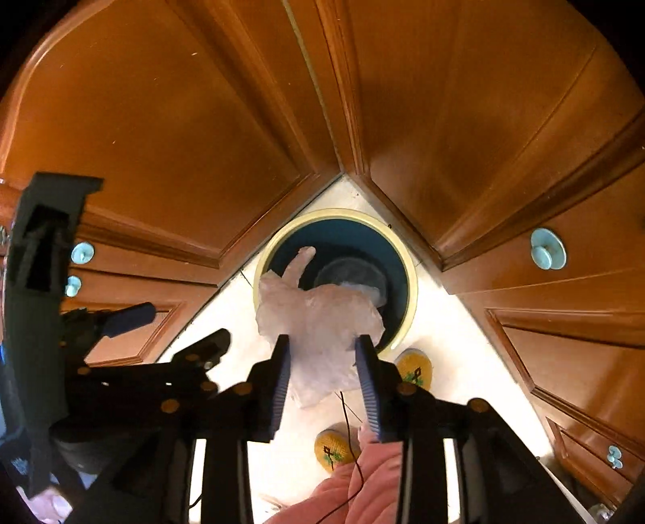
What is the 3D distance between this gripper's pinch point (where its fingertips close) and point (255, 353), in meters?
0.54

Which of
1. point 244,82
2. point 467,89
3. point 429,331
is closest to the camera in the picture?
point 467,89

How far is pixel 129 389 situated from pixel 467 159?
268 mm

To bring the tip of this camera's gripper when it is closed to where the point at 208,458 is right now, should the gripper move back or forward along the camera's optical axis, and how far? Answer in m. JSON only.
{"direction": "back", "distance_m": 0.084}

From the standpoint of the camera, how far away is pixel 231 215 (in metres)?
0.42

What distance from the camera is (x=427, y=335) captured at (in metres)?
0.54

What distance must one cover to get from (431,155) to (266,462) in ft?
2.73

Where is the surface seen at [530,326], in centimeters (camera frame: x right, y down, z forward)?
(29.2, 7.0, 25.0)

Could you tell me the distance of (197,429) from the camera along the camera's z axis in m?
0.06

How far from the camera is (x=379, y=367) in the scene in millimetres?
94

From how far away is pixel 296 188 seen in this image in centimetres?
49.4

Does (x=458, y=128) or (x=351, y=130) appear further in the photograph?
(x=351, y=130)

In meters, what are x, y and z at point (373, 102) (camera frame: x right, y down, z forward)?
(0.056, -0.192, 0.218)

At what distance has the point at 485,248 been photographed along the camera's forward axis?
0.24m

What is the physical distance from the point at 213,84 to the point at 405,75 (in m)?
0.20

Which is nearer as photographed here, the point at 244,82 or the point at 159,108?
the point at 159,108

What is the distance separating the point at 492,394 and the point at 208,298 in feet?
2.61

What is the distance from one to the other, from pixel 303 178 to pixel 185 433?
492 millimetres

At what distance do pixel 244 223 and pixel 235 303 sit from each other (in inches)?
10.14

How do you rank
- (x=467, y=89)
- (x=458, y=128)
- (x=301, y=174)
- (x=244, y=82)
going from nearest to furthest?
(x=467, y=89)
(x=458, y=128)
(x=244, y=82)
(x=301, y=174)

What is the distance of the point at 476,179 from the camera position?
0.17 meters

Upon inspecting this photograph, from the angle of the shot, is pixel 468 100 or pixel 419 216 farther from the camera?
pixel 419 216

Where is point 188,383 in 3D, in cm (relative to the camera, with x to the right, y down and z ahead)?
(-6.1, 4.8, 9.1)

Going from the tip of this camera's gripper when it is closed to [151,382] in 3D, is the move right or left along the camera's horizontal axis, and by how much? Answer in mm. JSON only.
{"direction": "left", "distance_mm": 77}

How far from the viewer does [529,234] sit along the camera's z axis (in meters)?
0.15

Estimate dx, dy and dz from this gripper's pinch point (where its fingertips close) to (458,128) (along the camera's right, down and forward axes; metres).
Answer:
(0.106, -0.153, 0.017)

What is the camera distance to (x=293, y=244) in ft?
1.30
